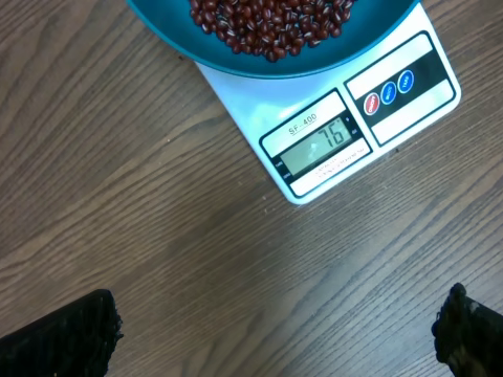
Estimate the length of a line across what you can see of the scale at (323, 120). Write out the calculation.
Real span ≈ 15.3 cm
Edge pixels: (246, 138), (430, 21)
Apparent span = √((430 - 246)² + (138 - 21)²) = 218 px
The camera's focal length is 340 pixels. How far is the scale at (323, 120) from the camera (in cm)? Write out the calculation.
Depth = focal length · real span / apparent span = 340 · 15.3 / 218 = 23.9 cm
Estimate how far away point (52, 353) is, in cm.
7.1
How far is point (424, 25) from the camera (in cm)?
23.6
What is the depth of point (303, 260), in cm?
28.7
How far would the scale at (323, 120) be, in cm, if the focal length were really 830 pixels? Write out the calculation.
Depth = focal length · real span / apparent span = 830 · 15.3 / 218 = 58.3 cm
